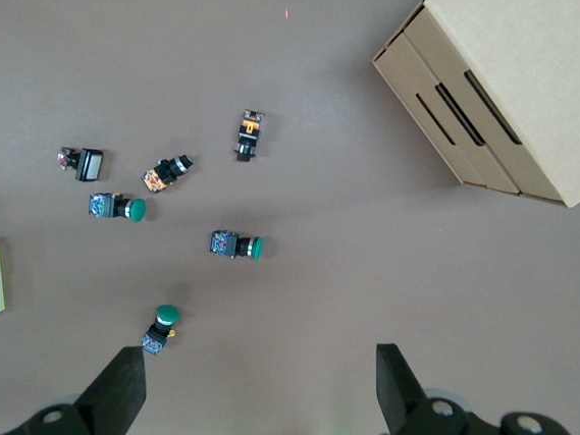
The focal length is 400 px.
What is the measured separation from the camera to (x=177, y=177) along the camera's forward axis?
63.2 cm

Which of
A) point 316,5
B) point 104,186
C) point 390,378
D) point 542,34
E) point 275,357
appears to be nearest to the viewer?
point 390,378

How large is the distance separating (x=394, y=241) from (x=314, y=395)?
0.31 metres

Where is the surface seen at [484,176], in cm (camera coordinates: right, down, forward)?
(25.9, -5.4, 52.3)

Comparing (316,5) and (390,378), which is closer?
(390,378)

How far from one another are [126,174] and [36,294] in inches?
10.54

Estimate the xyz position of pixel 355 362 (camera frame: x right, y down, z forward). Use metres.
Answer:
(0.113, 0.250, 0.686)

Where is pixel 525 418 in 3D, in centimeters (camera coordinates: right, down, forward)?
(5.7, 4.9, 9.7)

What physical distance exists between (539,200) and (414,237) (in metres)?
0.24

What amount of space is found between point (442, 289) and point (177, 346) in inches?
18.16

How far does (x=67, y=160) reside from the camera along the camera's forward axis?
23.94 inches

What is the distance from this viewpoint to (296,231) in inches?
25.43

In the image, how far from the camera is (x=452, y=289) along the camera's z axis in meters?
0.66

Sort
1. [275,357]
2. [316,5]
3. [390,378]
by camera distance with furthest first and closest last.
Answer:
[275,357], [316,5], [390,378]

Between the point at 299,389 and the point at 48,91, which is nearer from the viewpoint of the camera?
the point at 48,91

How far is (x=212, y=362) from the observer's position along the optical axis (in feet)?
2.26

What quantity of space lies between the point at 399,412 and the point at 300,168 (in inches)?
20.71

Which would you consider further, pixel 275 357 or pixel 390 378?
pixel 275 357

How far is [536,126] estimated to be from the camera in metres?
0.37

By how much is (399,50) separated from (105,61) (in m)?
0.44

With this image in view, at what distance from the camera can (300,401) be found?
0.70 meters

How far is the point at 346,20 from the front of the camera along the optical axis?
0.59 metres

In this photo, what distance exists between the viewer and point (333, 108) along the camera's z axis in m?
0.61
